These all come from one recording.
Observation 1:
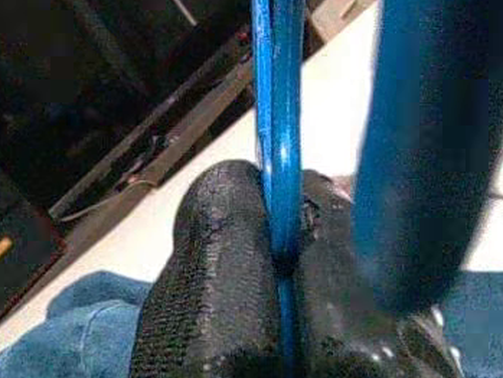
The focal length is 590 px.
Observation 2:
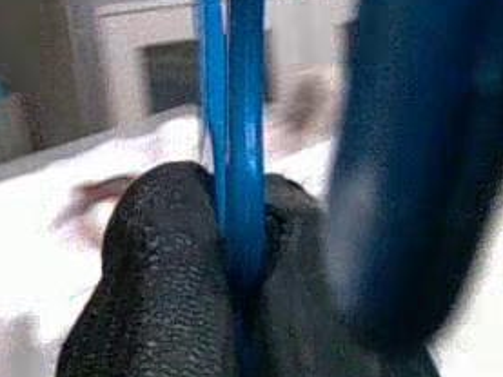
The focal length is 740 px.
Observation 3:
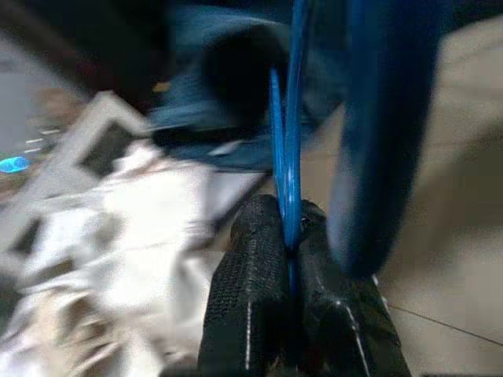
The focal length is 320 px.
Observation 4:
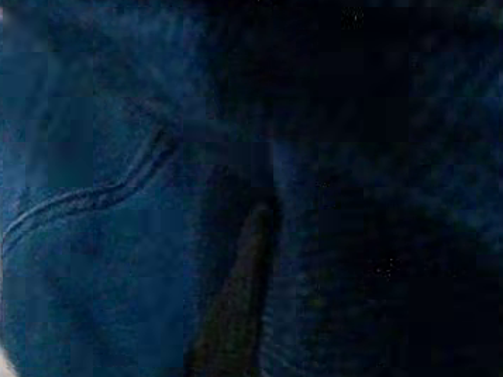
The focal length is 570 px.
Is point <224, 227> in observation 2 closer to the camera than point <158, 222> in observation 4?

Yes

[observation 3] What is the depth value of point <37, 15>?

77.5cm

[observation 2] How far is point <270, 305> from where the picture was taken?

6.9cm

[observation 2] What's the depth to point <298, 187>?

8.6cm

